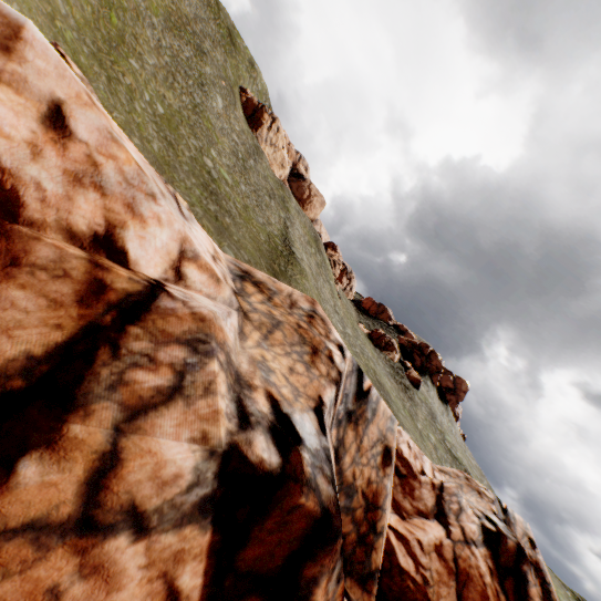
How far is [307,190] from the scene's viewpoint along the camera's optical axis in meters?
66.3

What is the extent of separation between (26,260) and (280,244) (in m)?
35.0

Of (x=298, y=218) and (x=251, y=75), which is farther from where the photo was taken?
(x=251, y=75)

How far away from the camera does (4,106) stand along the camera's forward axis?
3.43m

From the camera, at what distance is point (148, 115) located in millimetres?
26842

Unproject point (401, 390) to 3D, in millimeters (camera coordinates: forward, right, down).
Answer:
(53197, 15101, 13514)

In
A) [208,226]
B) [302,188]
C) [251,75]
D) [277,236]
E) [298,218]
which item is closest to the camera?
[208,226]

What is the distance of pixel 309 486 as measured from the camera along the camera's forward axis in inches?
198

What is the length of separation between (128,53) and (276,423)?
33.9 metres

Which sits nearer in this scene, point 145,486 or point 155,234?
point 145,486

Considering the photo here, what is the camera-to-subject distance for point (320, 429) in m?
5.87

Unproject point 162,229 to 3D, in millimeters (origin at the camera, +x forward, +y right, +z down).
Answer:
(4954, -1940, -987)

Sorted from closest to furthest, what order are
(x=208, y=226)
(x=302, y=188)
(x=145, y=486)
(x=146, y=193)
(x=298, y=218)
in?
1. (x=145, y=486)
2. (x=146, y=193)
3. (x=208, y=226)
4. (x=298, y=218)
5. (x=302, y=188)

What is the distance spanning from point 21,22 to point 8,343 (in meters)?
3.15

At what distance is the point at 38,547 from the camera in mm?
2936

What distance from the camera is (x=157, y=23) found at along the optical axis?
1432 inches

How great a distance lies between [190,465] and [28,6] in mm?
22511

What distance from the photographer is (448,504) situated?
1546 cm

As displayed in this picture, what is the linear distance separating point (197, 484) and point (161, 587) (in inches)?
40.4

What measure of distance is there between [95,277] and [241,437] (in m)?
2.62

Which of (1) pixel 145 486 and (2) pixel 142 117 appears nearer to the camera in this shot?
(1) pixel 145 486

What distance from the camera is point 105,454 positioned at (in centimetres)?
345

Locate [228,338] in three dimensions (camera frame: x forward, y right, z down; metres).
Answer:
(5.24, -1.07, 0.56)
